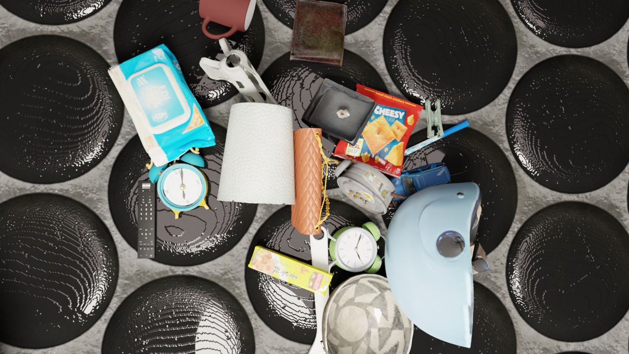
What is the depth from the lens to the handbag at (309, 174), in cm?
77.8
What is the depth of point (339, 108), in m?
0.808
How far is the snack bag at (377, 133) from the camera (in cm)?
83.3
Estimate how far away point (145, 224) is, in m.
0.807
